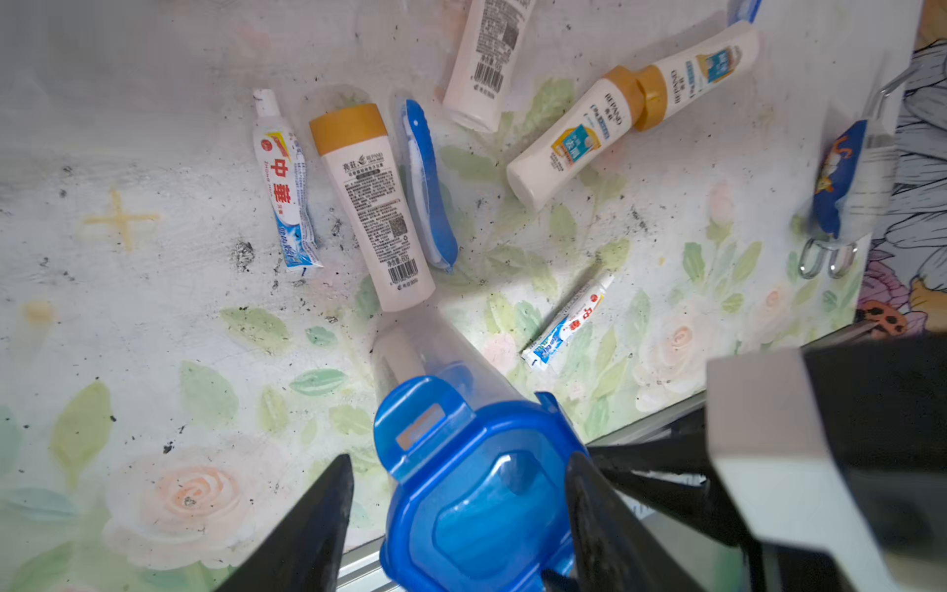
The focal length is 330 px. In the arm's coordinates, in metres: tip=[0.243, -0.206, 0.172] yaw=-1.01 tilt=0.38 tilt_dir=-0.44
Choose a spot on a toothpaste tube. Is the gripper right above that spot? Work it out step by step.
Toothpaste tube: pixel (282, 179)
Spot straight below the gripper: (441, 420)
Offset right in the image ≈ -0.060 m
Offset up in the image ≈ 0.080 m
Image right, in the arm's axes = (cos(yaw), sin(yaw)) = (cos(-1.01), sin(-1.01)) = (0.532, -0.847)
Image up, in the arm's axes = (-sin(yaw), cos(yaw)) = (0.847, 0.532)
Move = offset right · image right + offset up · image up = -0.060 · (0.532, -0.847) + 0.080 · (0.847, 0.532) = (0.036, 0.093) m
New position = tip + move = (0.243, -0.206) + (0.036, 0.093) = (0.279, -0.113) m
Length of the move = √(0.036² + 0.093²) = 0.100 m
Lined up (within 0.02 m)? 0.100 ≥ 0.02, so no
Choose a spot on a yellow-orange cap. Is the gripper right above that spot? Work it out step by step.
Yellow-orange cap: pixel (350, 129)
Spot straight below the gripper: (441, 420)
Offset right in the image ≈ -0.019 m
Offset up in the image ≈ 0.107 m
Image right, in the arm's axes = (cos(yaw), sin(yaw)) = (cos(-1.01), sin(-1.01)) = (0.532, -0.847)
Image up, in the arm's axes = (-sin(yaw), cos(yaw)) = (0.847, 0.532)
Move = offset right · image right + offset up · image up = -0.019 · (0.532, -0.847) + 0.107 · (0.847, 0.532) = (0.081, 0.073) m
New position = tip + move = (0.243, -0.206) + (0.081, 0.073) = (0.324, -0.133) m
Length of the move = √(0.081² + 0.073²) = 0.109 m
Lined up (within 0.02 m)? 0.109 ≥ 0.02, so no
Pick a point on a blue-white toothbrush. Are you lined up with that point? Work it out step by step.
Blue-white toothbrush: pixel (427, 184)
Spot straight below the gripper: (441, 420)
Offset right in the image ≈ 0.026 m (measured parallel to the ground, though from here the point appears left of the landing spot)
Offset up in the image ≈ 0.078 m
Image right, in the arm's axes = (cos(yaw), sin(yaw)) = (cos(-1.01), sin(-1.01)) = (0.532, -0.847)
Image up, in the arm's axes = (-sin(yaw), cos(yaw)) = (0.847, 0.532)
Move = offset right · image right + offset up · image up = 0.026 · (0.532, -0.847) + 0.078 · (0.847, 0.532) = (0.080, 0.019) m
New position = tip + move = (0.243, -0.206) + (0.080, 0.019) = (0.323, -0.187) m
Length of the move = √(0.080² + 0.019²) = 0.082 m
Lined up (within 0.02 m)? 0.082 ≥ 0.02, so no
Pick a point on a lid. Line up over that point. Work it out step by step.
Lid: pixel (476, 487)
Spot straight below the gripper: (441, 420)
Offset right in the image ≈ 0.011 m
Offset up in the image ≈ -0.025 m
Image right, in the arm's axes = (cos(yaw), sin(yaw)) = (cos(-1.01), sin(-1.01)) = (0.532, -0.847)
Image up, in the arm's axes = (-sin(yaw), cos(yaw)) = (0.847, 0.532)
Move = offset right · image right + offset up · image up = 0.011 · (0.532, -0.847) + (-0.025) · (0.847, 0.532) = (-0.015, -0.023) m
New position = tip + move = (0.243, -0.206) + (-0.015, -0.023) = (0.228, -0.229) m
Length of the move = √((-0.015)² + (-0.023)²) = 0.027 m
Lined up before the move (within 0.02 m)? 0.027 ≥ 0.02, so no
